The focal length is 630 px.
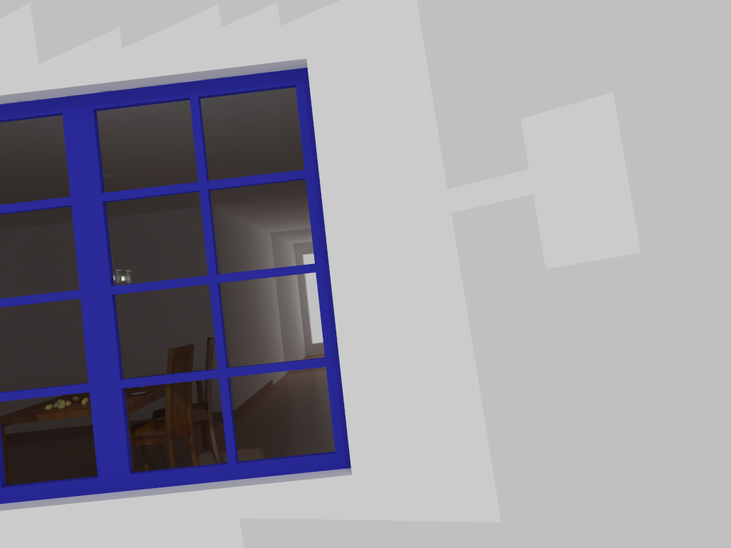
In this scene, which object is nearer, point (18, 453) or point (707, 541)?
point (707, 541)

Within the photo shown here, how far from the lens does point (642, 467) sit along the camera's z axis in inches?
83.3

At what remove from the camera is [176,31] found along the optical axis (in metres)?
2.19

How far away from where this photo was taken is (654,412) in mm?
2117

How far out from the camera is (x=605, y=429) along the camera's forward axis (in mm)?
2121

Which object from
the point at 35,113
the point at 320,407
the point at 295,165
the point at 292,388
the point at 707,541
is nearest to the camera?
the point at 707,541

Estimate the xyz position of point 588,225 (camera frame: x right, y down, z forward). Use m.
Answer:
(0.75, -0.16, 2.14)

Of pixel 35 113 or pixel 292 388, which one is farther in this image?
pixel 292 388

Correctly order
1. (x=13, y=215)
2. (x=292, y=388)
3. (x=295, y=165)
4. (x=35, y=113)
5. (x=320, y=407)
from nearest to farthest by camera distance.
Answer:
(x=35, y=113)
(x=295, y=165)
(x=13, y=215)
(x=320, y=407)
(x=292, y=388)

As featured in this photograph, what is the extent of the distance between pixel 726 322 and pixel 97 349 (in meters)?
2.17

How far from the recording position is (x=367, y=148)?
85.2 inches

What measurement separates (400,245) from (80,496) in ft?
4.73

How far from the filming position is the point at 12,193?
18.1ft

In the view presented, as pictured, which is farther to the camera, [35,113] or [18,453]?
[18,453]

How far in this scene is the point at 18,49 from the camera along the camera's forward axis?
2207 millimetres

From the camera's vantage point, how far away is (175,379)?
2.25 metres

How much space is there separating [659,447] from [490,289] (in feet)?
2.52

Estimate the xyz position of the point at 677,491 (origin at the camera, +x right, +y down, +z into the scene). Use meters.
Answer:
(1.04, 0.73, 2.11)

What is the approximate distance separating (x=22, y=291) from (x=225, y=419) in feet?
20.8

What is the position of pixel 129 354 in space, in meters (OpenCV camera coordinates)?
(-2.77, 0.95, 7.42)

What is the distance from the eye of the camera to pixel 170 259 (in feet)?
24.4

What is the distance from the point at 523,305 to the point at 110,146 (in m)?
3.34

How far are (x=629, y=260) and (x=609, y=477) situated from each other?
2.40 ft
